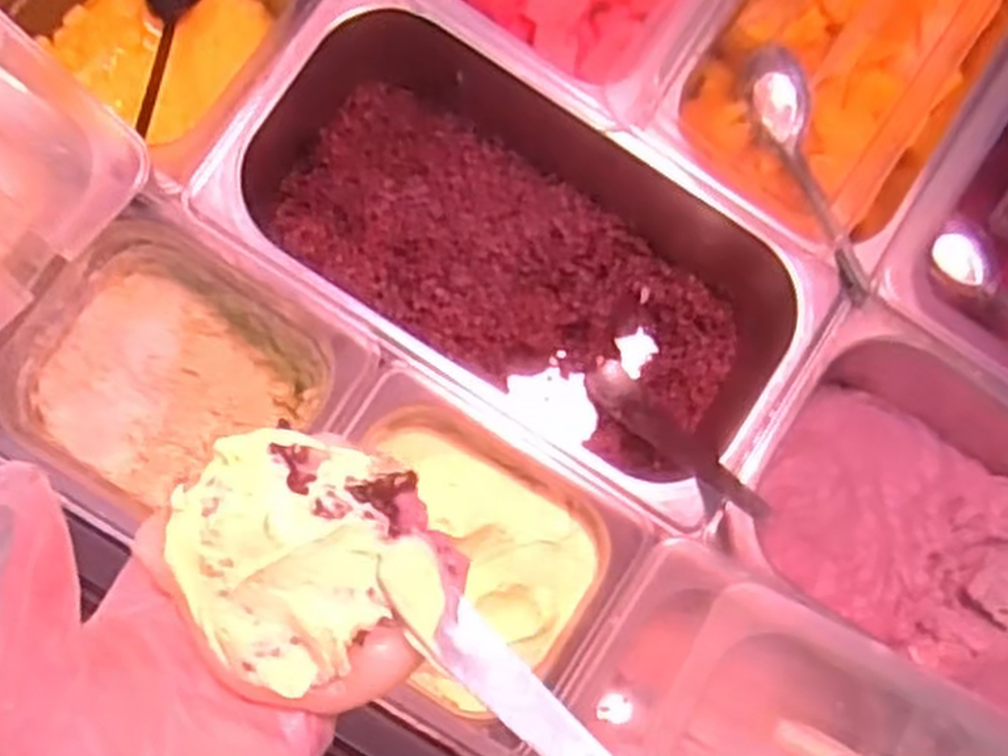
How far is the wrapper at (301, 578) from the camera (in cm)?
34.4
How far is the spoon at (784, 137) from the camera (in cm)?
58.5
